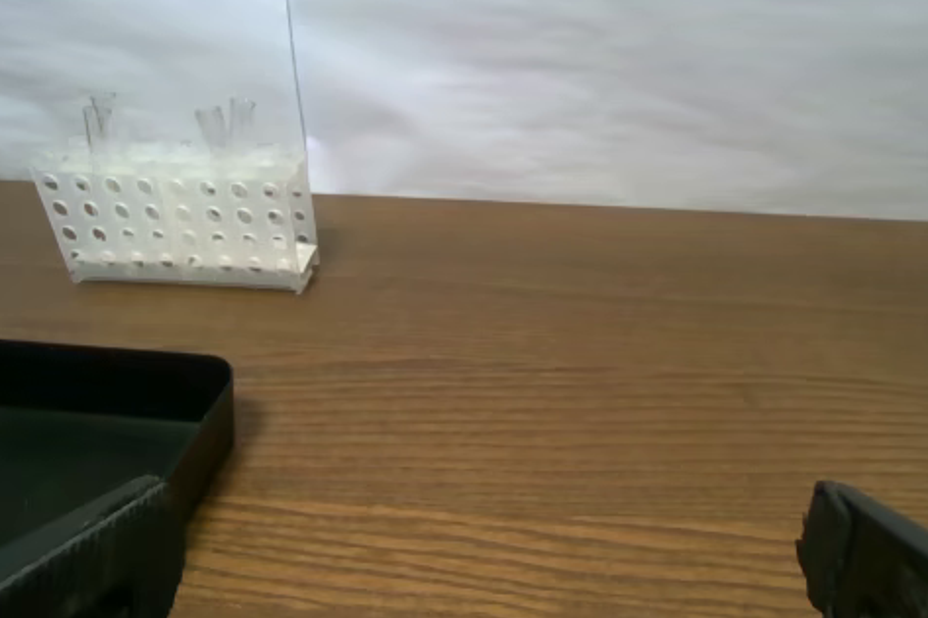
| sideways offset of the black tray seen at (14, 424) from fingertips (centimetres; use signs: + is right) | -26.4 |
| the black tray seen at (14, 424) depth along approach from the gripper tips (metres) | 0.202 |
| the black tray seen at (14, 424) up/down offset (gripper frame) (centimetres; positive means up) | -14.1 |
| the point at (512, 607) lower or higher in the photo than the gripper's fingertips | lower |
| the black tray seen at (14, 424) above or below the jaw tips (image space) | above |
